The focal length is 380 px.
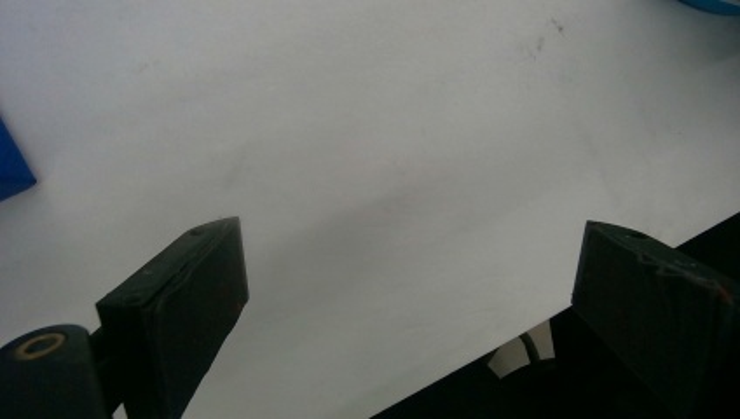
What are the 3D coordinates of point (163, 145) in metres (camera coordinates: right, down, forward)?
(-0.082, -0.025, 0.148)

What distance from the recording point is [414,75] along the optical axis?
0.166 metres

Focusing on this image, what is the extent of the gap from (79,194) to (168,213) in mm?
33

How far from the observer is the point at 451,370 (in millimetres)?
169

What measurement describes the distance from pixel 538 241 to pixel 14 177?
20.7cm

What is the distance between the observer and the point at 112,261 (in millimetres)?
146

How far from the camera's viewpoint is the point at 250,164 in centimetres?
15.4

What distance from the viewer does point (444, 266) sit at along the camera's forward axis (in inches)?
6.63

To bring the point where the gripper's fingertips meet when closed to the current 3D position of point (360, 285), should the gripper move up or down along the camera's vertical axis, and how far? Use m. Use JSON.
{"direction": "down", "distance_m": 0.025}

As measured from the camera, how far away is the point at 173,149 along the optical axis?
5.87 inches

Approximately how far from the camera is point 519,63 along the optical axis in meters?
0.174

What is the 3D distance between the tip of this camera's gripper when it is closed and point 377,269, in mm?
54

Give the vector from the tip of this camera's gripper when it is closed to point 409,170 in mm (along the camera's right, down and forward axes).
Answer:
(7, -25, 52)

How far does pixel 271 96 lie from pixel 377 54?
49 millimetres

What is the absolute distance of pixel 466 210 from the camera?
17.0 centimetres

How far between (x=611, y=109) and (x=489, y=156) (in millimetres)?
68

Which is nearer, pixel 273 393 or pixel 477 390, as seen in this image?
pixel 273 393

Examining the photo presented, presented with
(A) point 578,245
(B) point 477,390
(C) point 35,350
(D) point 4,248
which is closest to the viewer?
(C) point 35,350

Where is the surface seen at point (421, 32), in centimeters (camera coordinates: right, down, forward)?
(2.2, -7.8, 16.6)

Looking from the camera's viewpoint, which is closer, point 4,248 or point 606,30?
point 4,248

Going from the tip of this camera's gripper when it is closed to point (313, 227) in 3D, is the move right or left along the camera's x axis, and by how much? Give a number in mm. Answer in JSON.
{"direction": "left", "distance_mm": 33}

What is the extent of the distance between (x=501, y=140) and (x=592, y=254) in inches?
3.89

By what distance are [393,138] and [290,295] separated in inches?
3.13

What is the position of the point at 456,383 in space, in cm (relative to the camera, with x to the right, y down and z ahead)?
(6.2, 12.6, 27.3)

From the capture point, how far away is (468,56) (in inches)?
6.68

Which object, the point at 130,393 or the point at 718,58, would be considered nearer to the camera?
the point at 130,393

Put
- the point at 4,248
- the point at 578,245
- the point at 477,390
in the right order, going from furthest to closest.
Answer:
the point at 477,390
the point at 578,245
the point at 4,248
